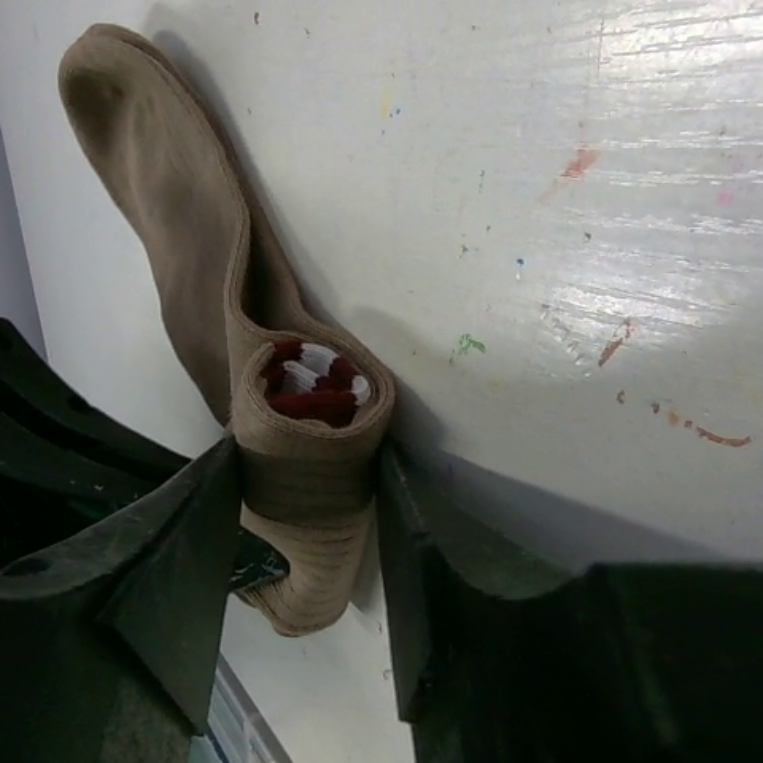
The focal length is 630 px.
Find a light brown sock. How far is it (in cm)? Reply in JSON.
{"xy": [156, 147], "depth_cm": 20.6}
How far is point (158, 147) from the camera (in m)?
0.206
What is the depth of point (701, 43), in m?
0.074
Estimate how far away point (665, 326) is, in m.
0.086
